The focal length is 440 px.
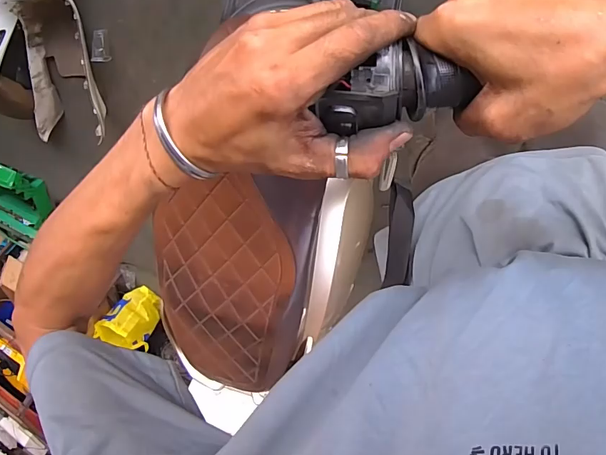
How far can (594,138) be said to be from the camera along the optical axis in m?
0.450

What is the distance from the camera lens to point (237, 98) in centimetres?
18.4

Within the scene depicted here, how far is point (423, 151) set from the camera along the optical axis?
25.65 inches

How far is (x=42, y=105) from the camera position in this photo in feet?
5.655

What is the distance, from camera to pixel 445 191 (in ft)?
1.634

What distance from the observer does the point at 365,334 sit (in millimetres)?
327

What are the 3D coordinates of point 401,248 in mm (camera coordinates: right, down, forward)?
(109, 24, 482)

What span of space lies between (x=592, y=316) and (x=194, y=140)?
0.252m

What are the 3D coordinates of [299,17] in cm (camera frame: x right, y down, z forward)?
(-0.5, -9.5, 18.4)

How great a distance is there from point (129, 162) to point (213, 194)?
470mm

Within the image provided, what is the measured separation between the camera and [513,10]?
155mm

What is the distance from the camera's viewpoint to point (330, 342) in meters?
0.303

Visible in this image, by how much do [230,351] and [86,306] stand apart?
59.4cm

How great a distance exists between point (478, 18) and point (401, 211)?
34.9 cm

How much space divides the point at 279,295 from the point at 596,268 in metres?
0.574

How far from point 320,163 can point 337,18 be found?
0.069m

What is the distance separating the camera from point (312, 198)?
71.9cm

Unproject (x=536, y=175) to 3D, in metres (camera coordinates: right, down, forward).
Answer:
(0.254, -0.053, 0.428)
